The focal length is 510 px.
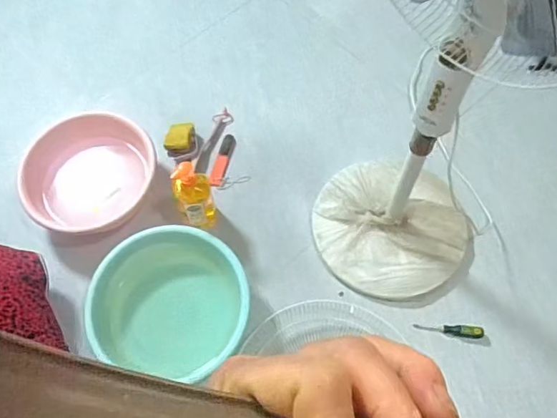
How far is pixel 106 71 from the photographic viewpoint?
170.7 cm

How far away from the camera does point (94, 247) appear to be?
1.419 meters

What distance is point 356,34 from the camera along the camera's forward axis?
178.0cm

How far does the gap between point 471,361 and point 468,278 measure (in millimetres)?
208

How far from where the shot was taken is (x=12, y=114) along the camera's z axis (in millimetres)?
1612

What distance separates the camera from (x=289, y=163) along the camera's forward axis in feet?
5.046

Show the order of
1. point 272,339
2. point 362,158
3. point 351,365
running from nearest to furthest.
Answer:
point 351,365 < point 272,339 < point 362,158

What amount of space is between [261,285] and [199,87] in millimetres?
686

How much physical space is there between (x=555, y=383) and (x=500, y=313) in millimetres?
195

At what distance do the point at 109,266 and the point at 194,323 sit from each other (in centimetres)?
26.1

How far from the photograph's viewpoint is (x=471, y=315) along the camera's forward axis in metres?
1.316

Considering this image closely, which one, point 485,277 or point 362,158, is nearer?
point 485,277

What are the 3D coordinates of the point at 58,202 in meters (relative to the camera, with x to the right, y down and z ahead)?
(-0.622, -0.019, 1.398)

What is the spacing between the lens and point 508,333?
4.292ft

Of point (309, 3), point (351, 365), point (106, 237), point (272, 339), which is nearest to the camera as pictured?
point (351, 365)

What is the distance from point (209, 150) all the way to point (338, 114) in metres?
0.422

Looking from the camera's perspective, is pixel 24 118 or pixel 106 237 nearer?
pixel 106 237

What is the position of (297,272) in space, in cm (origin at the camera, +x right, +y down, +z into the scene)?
(5.2, 17.4, 140.9)

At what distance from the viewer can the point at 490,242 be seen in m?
1.414

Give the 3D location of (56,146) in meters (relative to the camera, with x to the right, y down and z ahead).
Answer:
(-0.704, -0.198, 1.568)

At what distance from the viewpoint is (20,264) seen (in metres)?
1.192

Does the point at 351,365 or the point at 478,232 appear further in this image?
the point at 478,232

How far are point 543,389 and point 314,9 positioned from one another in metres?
1.334
